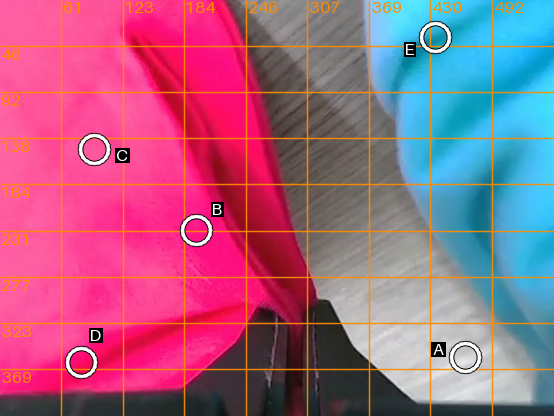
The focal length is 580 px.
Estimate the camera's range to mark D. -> 22.2cm
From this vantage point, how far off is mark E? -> 7.3cm
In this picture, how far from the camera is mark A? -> 19.1cm
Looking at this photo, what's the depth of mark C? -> 20.6cm
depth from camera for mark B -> 19.5cm
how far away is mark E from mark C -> 15.7cm
